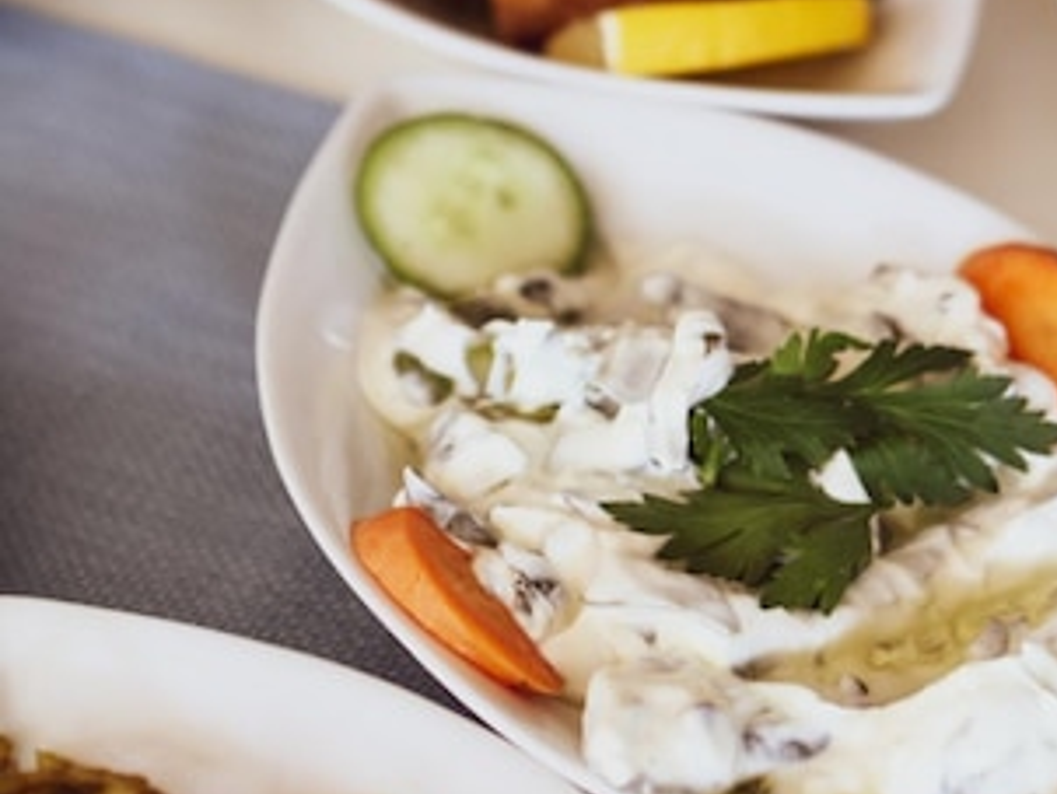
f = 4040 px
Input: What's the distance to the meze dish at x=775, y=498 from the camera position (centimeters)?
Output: 65.5 cm.
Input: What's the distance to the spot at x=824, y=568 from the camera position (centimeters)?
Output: 64.6 cm.
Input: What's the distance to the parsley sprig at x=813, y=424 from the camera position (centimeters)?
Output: 66.3 cm.
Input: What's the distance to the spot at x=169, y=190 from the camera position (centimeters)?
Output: 77.0 cm.
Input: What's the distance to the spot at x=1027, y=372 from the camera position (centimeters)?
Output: 68.4 cm.
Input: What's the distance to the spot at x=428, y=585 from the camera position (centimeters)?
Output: 63.7 cm.
